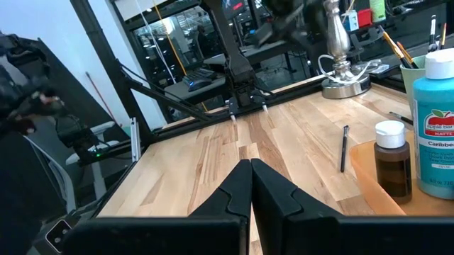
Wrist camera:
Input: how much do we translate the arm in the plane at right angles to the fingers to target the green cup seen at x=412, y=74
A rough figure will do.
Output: Right by 27 centimetres, up by 1 centimetre
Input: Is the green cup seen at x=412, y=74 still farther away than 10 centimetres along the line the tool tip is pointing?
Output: Yes
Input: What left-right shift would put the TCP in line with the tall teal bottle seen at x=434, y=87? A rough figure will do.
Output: Right by 18 centimetres
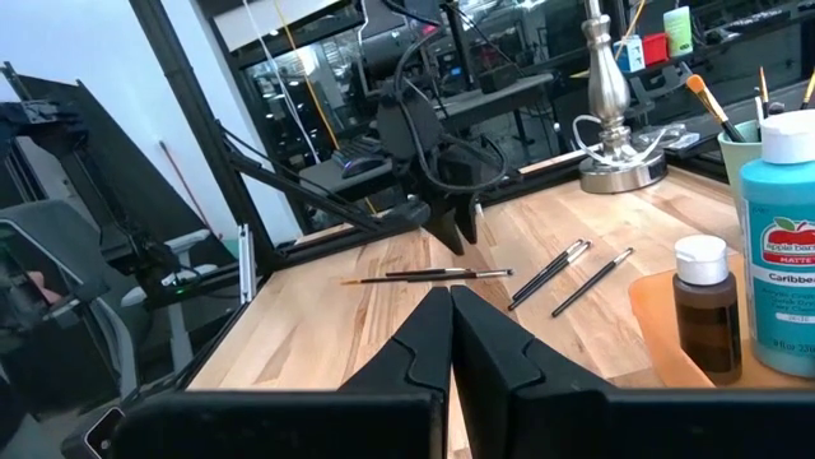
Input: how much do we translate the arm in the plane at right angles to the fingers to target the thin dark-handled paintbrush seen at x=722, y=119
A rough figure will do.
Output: Right by 29 centimetres, up by 2 centimetres
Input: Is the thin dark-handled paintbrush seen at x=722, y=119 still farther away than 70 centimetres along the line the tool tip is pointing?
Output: No
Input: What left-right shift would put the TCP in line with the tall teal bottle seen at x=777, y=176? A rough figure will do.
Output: Right by 19 centimetres
